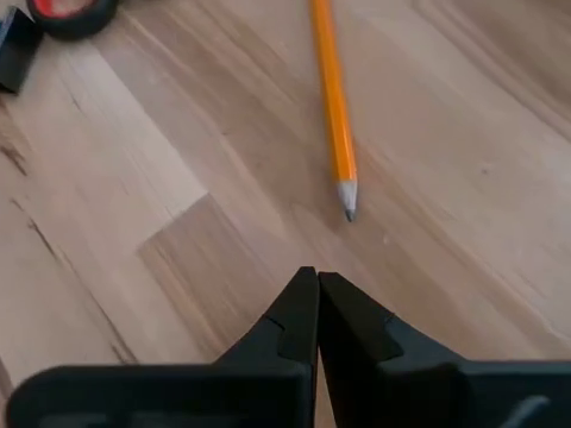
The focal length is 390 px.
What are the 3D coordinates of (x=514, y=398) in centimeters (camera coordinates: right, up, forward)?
(2.1, -1.7, 3.6)

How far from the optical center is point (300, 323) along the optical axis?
2.77 inches

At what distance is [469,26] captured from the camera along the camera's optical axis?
5.67 inches

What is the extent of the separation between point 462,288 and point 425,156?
0.149 feet

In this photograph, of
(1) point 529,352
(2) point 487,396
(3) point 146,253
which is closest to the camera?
(2) point 487,396

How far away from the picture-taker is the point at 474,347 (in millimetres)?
114

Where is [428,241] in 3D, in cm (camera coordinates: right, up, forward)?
(4.6, -0.9, 12.4)

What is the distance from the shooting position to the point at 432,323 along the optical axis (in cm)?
11.8

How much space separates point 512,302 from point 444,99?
72 mm

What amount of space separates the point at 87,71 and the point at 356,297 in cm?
14.6

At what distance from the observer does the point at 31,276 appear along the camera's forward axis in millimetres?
137

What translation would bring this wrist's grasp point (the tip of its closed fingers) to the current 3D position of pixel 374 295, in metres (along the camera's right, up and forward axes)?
(0.018, -0.007, 0.013)

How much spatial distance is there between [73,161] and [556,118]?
176 mm

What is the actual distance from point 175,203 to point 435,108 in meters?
0.10

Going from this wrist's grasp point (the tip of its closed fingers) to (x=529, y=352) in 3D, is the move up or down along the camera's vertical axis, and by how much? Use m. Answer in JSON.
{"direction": "down", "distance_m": 0.022}

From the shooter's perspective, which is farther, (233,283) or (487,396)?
(233,283)

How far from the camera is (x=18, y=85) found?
16.0 centimetres

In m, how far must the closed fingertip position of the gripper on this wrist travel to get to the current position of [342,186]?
0.04

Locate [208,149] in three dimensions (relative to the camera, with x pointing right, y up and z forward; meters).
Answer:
(-0.028, 0.024, 0.143)

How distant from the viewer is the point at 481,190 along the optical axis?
127mm

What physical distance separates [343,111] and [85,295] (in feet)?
0.36

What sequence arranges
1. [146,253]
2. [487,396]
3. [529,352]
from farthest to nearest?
1. [146,253]
2. [529,352]
3. [487,396]

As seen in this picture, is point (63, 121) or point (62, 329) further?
point (63, 121)

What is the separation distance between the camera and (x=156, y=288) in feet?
0.43

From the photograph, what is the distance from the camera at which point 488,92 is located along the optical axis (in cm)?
13.6

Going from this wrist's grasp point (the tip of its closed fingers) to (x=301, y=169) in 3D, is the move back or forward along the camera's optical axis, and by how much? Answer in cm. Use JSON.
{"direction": "forward", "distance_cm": 2.7}

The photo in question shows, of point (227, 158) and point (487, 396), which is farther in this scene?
point (227, 158)
